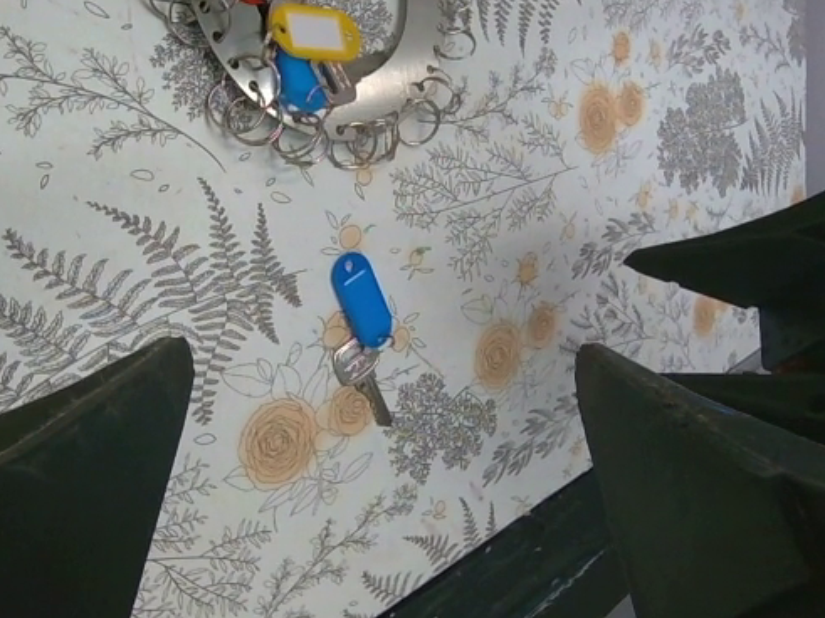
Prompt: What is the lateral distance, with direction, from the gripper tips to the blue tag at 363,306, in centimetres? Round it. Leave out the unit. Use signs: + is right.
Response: -1

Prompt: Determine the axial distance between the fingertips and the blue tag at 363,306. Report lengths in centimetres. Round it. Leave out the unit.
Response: 11

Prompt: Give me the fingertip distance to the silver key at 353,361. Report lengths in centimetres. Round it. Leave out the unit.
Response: 17

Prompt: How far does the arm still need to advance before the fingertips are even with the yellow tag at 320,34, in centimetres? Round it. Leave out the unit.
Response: 17

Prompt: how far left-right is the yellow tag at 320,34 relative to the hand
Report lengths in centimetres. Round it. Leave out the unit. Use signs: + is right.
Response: -3

